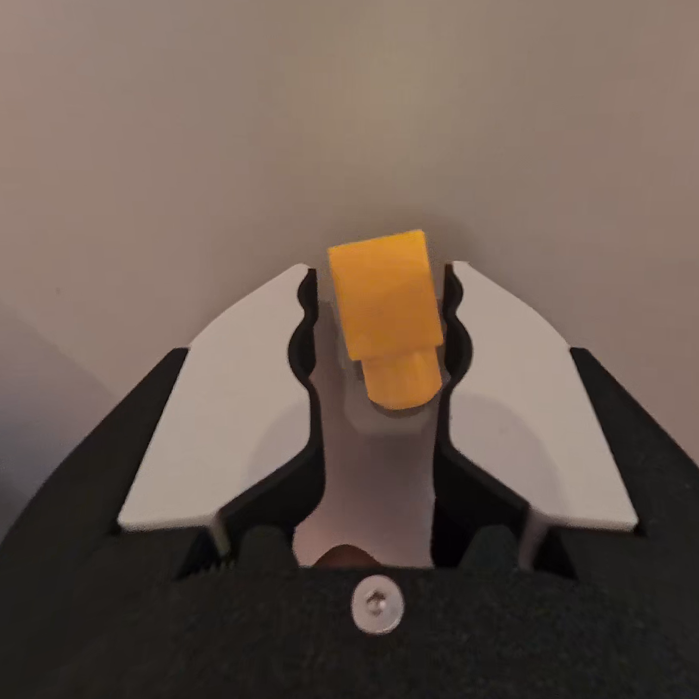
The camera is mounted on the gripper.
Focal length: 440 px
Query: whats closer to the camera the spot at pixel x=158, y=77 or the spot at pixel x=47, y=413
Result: the spot at pixel x=158, y=77
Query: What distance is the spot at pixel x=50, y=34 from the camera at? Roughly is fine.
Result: 7 inches
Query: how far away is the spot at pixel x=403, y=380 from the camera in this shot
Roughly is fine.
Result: 6 inches
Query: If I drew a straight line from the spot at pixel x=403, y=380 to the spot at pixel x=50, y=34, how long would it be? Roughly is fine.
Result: 7 inches
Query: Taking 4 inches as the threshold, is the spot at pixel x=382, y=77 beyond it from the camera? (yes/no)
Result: yes
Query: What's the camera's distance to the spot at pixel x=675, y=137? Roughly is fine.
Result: 6 inches
